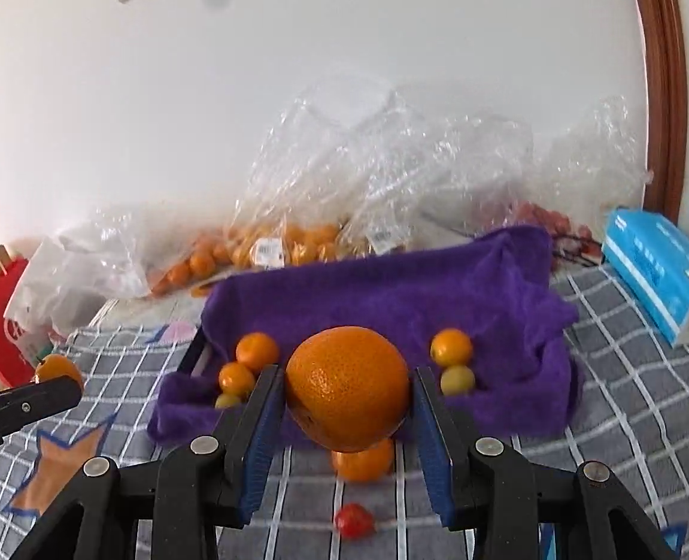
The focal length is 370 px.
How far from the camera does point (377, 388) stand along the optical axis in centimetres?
10.0

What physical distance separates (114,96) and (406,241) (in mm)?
544

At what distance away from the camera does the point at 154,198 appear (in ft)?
1.91

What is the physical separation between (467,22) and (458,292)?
372 millimetres

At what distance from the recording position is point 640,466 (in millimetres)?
162

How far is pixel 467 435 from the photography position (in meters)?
0.07

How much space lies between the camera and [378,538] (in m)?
0.19

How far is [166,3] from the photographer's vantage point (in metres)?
0.40

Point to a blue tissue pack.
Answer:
(667, 273)

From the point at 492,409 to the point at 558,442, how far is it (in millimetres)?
60

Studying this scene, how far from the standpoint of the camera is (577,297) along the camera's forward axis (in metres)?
0.33

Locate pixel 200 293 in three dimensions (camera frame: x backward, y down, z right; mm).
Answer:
(-489, 19, -201)

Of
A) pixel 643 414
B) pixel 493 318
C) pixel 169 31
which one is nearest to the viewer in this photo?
pixel 643 414

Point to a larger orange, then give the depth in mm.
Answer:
(348, 388), 99 mm

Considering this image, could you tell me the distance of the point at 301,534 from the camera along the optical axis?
201 mm

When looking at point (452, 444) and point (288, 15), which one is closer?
point (452, 444)

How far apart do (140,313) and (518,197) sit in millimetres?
520

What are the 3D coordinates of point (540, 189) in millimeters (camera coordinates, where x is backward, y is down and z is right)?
(-431, -121, 261)

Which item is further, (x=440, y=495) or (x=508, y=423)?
(x=508, y=423)

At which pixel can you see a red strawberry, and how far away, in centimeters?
(354, 520), 19.1 centimeters
